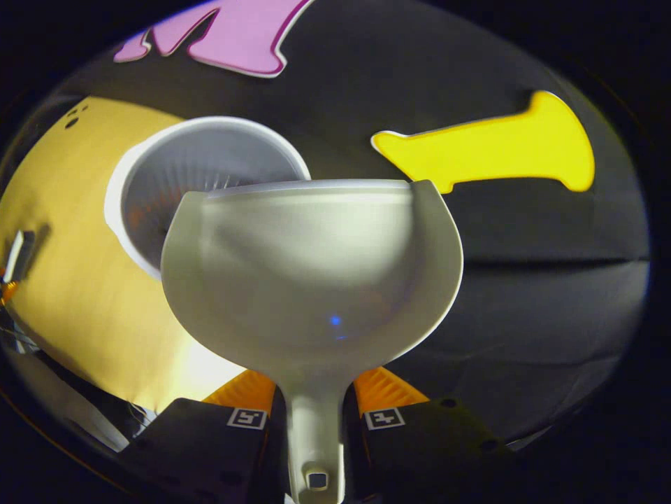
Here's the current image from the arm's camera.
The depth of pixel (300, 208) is 0.171 metres.
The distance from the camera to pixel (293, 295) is 0.160 metres.
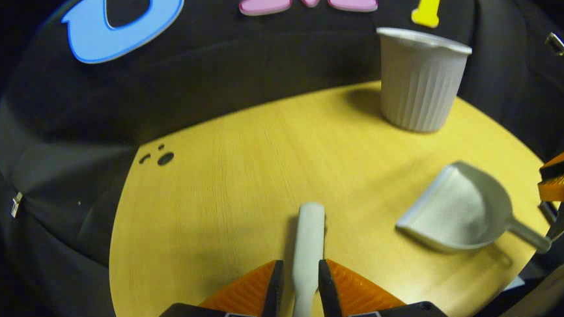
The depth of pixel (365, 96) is 0.564 metres.
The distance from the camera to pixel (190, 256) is 0.285 metres.
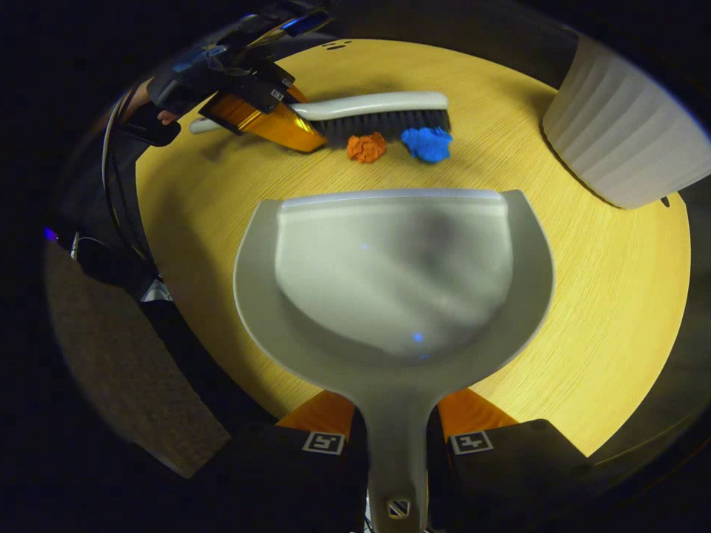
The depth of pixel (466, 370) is 0.108 metres.
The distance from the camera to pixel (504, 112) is 0.195 metres.
